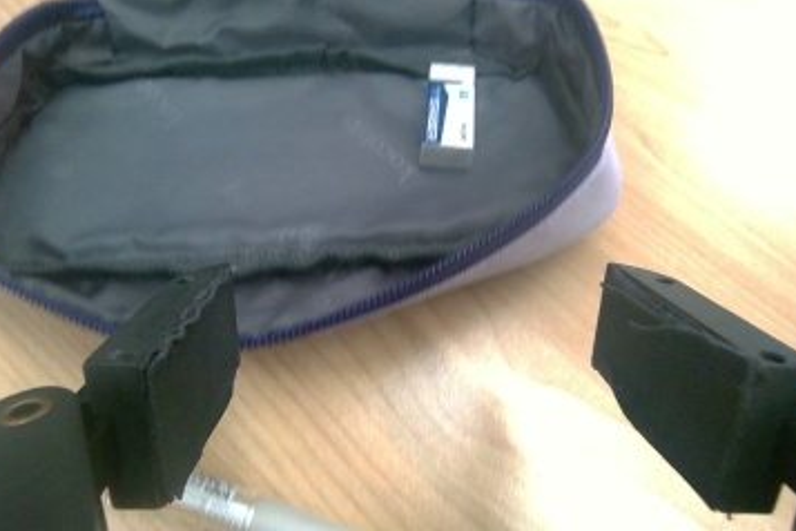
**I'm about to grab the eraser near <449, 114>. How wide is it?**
16 millimeters.

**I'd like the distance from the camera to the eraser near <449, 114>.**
170 millimeters.

